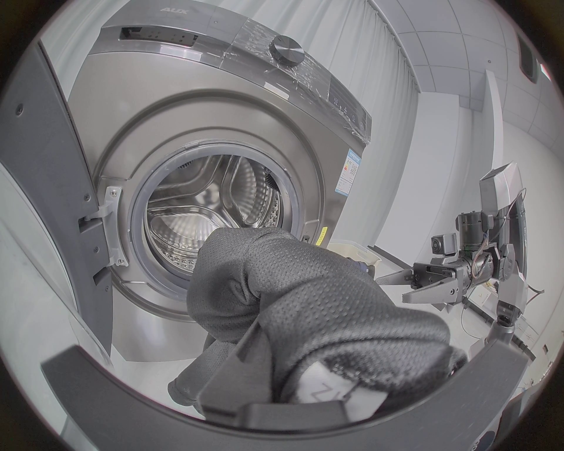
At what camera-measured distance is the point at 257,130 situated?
215 millimetres

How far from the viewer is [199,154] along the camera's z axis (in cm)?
18.3

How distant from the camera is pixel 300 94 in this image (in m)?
0.20

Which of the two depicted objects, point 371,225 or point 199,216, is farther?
point 371,225

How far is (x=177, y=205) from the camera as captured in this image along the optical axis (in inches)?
17.50

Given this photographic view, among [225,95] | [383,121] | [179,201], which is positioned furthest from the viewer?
[383,121]

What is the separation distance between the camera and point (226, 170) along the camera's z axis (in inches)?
18.28

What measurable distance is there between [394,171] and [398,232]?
874 millimetres

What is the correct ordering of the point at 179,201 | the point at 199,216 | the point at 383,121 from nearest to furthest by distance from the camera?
the point at 179,201
the point at 199,216
the point at 383,121

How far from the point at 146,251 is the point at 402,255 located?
255.0 cm

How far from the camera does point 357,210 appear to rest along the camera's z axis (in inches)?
60.51

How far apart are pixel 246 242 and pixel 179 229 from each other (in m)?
0.49

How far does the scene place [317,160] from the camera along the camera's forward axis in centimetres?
29.0

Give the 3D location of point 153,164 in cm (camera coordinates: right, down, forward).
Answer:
(-17.0, -8.1, 15.8)

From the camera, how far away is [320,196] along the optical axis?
1.106 feet

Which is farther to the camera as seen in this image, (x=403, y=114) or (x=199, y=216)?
(x=403, y=114)

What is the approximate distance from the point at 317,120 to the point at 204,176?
0.37 metres

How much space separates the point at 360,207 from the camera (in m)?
1.55

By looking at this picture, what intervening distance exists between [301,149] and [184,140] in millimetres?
194

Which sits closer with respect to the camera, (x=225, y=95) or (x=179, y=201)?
(x=225, y=95)

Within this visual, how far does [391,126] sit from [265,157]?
6.230 feet

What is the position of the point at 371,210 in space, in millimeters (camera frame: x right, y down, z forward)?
(1098, -177, 1713)

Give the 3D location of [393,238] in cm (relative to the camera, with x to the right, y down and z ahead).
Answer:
(163.8, 19.5, 194.0)
